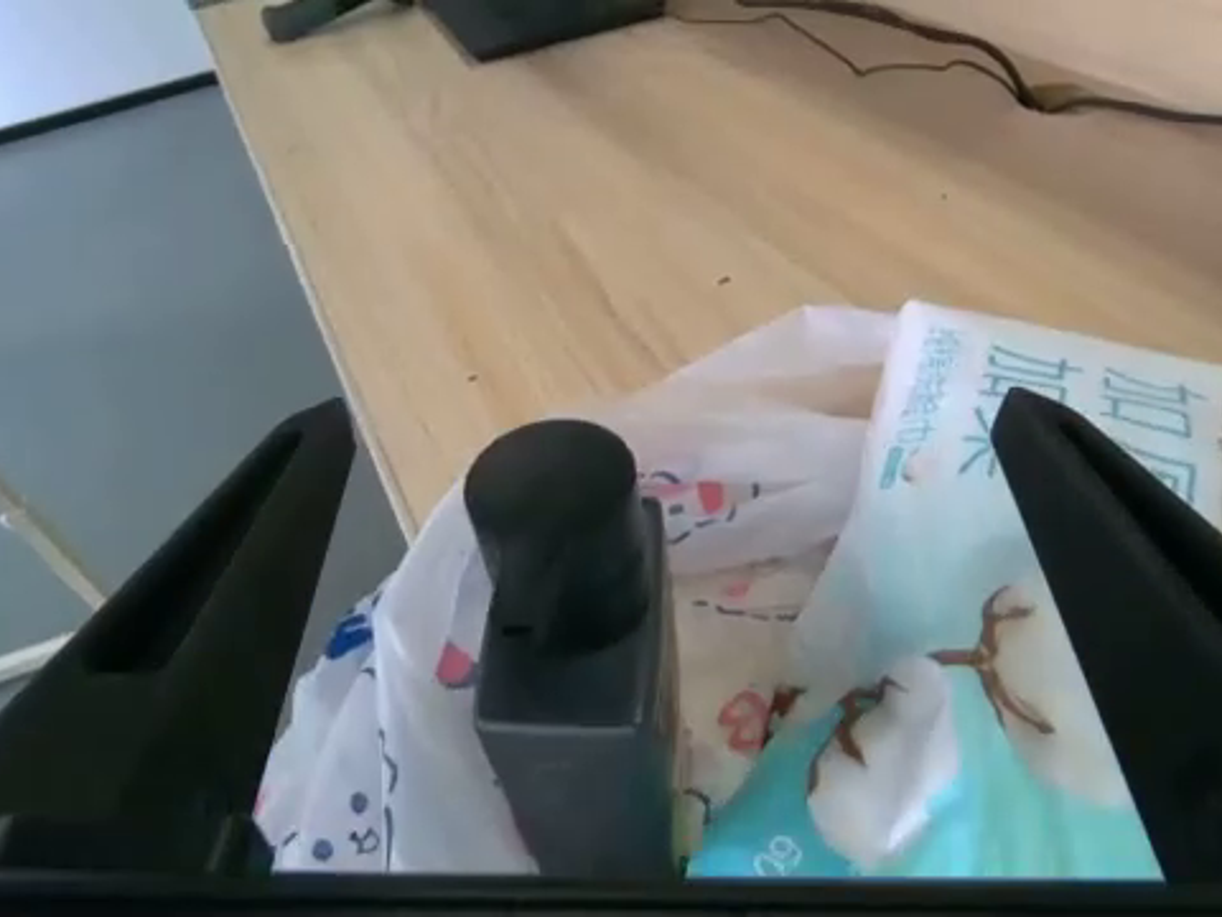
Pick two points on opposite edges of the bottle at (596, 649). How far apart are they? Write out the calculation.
Actual span ~ 3.2 cm
Edges: (482, 654), (672, 646)
Span in pixels = sqrt((672 - 482)**2 + (654 - 646)**2) = 190 px
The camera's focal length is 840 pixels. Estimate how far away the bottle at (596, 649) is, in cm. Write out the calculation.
Distance = focal length * actual span / span in pixels = 840 * 3.2 / 190 = 14.1 cm
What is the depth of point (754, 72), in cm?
62.8
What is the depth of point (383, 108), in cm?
62.7
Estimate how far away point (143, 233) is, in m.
2.39
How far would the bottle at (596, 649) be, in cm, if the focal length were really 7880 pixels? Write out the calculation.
Distance = focal length * actual span / span in pixels = 7880 * 3.2 / 190 = 132.7 cm
